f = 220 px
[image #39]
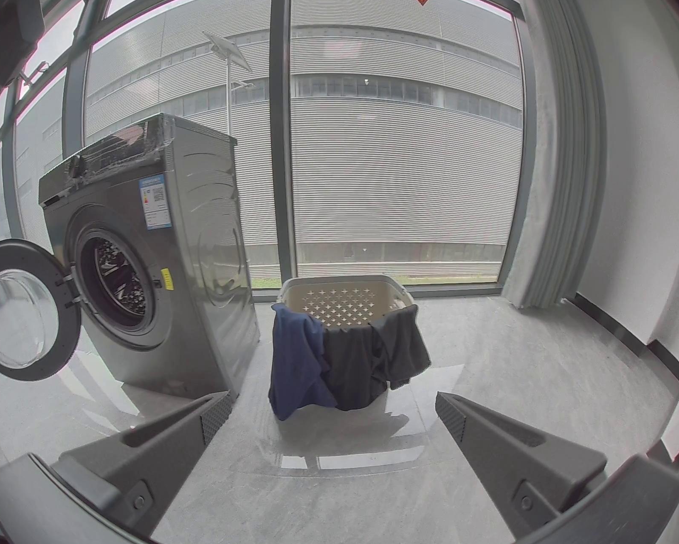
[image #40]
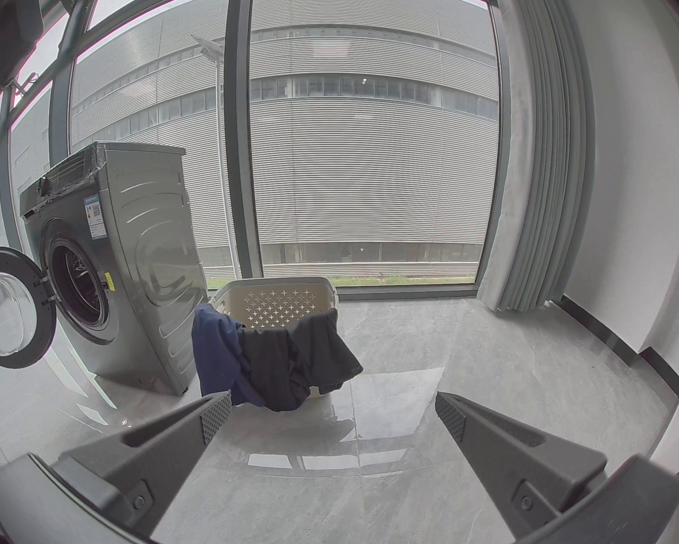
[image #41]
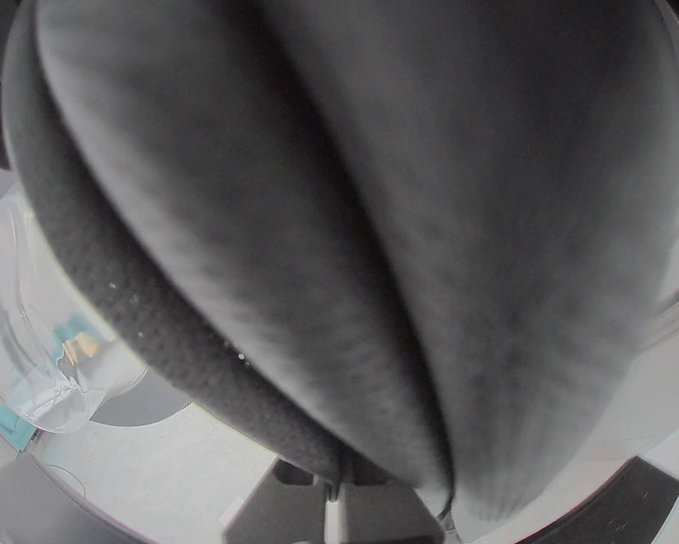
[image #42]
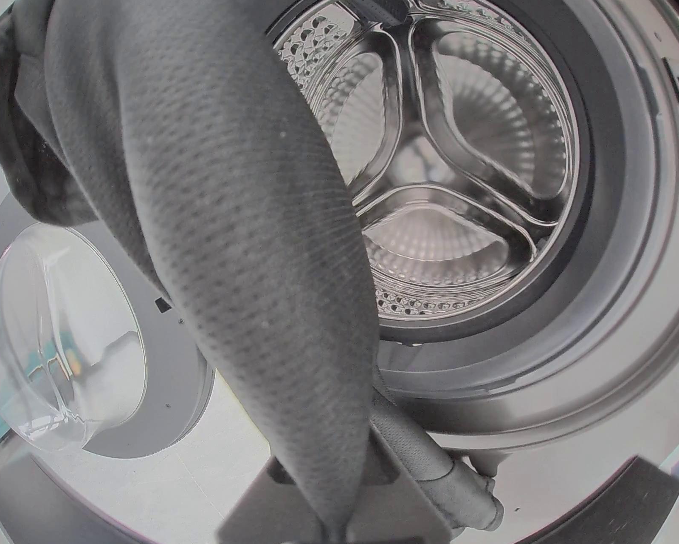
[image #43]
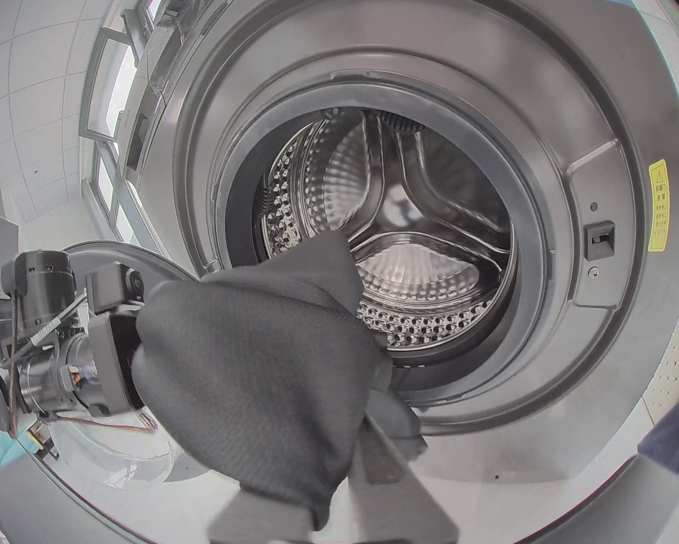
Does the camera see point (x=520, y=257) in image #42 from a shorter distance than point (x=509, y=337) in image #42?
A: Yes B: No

B

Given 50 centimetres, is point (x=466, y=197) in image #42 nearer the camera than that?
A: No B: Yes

B

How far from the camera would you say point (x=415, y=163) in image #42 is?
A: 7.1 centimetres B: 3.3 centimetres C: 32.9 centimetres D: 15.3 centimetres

C

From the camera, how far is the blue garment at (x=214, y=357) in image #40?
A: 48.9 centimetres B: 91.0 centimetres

A

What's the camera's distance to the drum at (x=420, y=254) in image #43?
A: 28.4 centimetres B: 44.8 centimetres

B

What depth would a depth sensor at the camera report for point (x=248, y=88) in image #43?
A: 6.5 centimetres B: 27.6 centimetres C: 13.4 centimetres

C

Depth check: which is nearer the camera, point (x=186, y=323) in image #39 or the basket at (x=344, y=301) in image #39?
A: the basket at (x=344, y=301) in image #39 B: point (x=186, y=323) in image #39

B

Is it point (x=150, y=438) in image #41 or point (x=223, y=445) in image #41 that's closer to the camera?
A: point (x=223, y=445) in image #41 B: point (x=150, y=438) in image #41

A

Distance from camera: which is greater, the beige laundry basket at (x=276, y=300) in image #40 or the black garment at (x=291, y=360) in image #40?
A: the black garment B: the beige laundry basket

B

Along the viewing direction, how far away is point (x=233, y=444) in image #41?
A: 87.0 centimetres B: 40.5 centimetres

B

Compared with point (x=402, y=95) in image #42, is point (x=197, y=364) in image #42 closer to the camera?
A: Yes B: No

A

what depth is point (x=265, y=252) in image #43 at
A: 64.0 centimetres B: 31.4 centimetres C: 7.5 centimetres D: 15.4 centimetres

B

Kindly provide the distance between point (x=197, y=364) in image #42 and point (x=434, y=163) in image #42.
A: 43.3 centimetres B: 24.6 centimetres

A

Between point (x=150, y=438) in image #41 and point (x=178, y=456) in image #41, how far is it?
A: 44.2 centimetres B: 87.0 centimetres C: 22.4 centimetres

C

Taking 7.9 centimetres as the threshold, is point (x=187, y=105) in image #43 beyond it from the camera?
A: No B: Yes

B

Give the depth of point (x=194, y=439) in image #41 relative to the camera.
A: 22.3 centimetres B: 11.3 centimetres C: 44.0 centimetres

C

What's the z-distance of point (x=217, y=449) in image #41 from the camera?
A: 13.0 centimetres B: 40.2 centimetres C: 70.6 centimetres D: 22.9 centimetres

B

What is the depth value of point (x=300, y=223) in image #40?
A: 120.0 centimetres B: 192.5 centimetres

A

